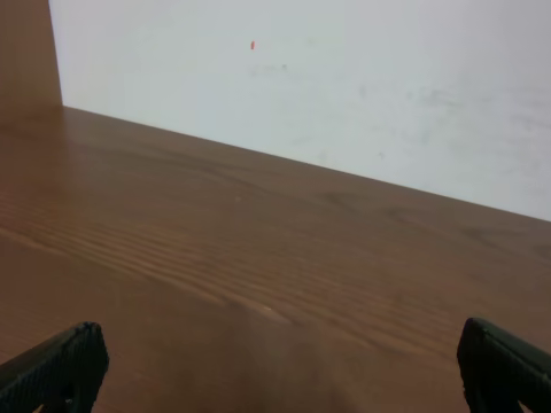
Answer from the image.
### Would you say the spot at (31, 396) sits under 40 millimetres away from the camera? Yes or no?
no

### Would you say the spot at (457, 160) sits under 400 millimetres away from the camera? Yes or no?
no

### Would you say the spot at (473, 116) sits under 300 millimetres away from the camera? Yes or no?
no

### Would you say the spot at (121, 47) sits under 1300 millimetres away from the camera? Yes or no?
yes

### Would you say the spot at (302, 116) sits under 980 millimetres away from the camera? Yes or no?
yes

### Would you say the spot at (299, 281) sits under 770 millimetres away from the camera? Yes or no?
yes

### Let me check the distance from the spot at (121, 47) to the spot at (457, 160). Answer in mm. No need to be exact. Spell it out.
five hundred seventy-six millimetres

